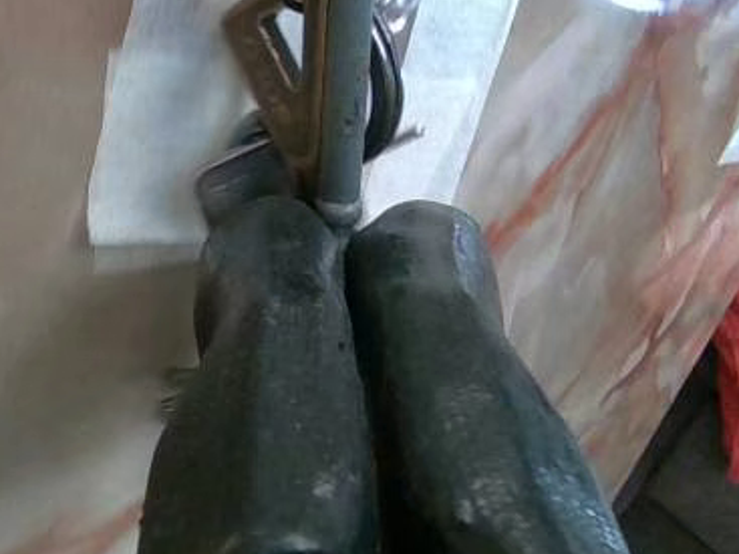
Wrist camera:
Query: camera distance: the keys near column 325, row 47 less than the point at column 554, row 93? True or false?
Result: true
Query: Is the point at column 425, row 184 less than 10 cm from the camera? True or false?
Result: false
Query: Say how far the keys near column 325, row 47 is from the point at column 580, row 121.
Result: Close to 13.7 cm.
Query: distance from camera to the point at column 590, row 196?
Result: I'd estimate 25.7 cm.
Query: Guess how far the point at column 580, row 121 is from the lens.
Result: Roughly 22.1 cm.
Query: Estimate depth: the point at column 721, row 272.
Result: That's 47.9 cm.
